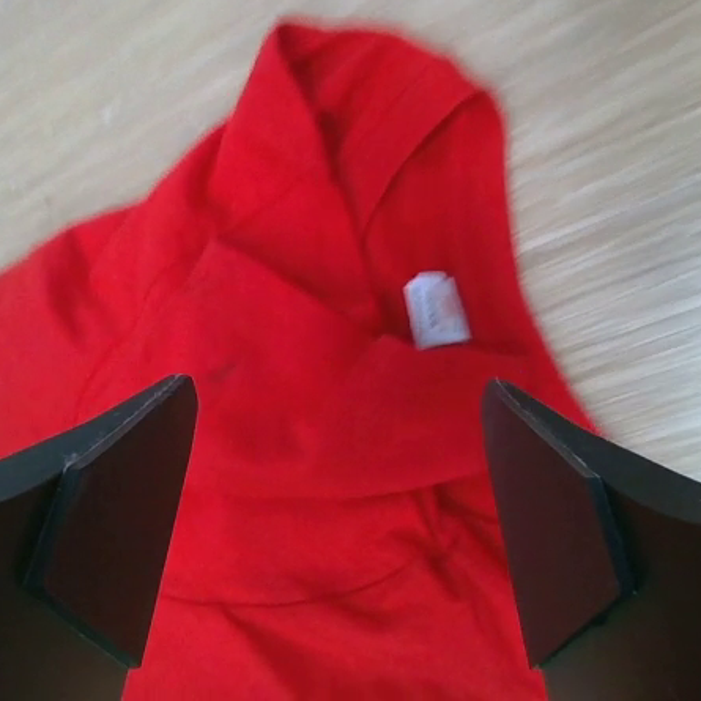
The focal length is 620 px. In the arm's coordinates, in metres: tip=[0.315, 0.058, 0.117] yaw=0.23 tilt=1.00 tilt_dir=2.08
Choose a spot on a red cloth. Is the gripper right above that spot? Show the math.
Red cloth: pixel (334, 571)
Spot straight below the gripper: (435, 386)
Offset right in the image: about -0.041 m
Offset up in the image: about -0.075 m
Image right, in the arm's axes = (cos(yaw), sin(yaw)) = (cos(0.23), sin(0.23)) = (0.974, 0.228)
Image up, in the arm's axes = (-sin(yaw), cos(yaw)) = (-0.228, 0.974)
Move = offset right * image right + offset up * image up = -0.041 * (0.974, 0.228) + (-0.075) * (-0.228, 0.974) = (-0.023, -0.082) m
Target = tip + move = (0.315, 0.058) + (-0.023, -0.082) = (0.292, -0.024) m
Length of the move = sqrt((-0.023)^2 + (-0.082)^2) = 0.085 m
Lined up (within 0.02 m)? 0.085 >= 0.02, so no
